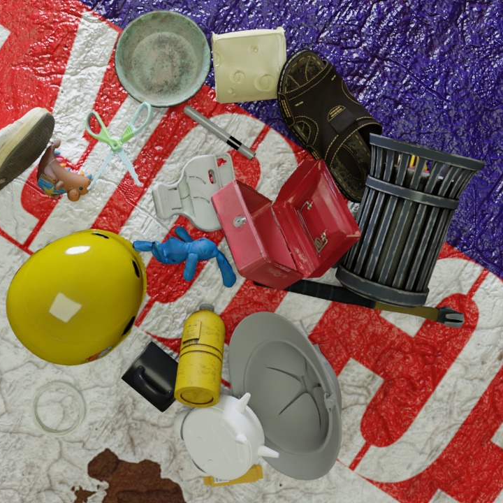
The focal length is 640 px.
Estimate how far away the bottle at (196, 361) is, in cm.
101.4
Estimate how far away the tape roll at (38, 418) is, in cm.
108.1
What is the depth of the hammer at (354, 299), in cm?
102.2
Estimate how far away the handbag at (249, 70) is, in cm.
102.9
